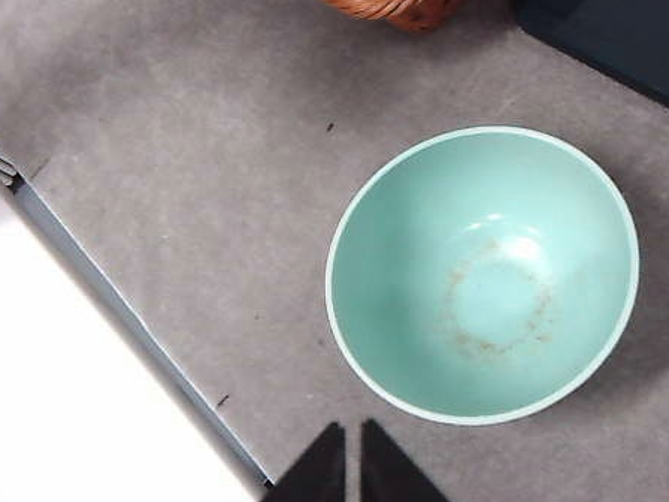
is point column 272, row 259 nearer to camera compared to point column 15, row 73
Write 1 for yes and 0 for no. 1
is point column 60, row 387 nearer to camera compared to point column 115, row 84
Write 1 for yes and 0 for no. 1
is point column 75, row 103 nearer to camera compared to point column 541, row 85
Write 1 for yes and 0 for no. 0
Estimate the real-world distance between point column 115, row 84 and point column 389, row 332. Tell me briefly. 277 mm or so.
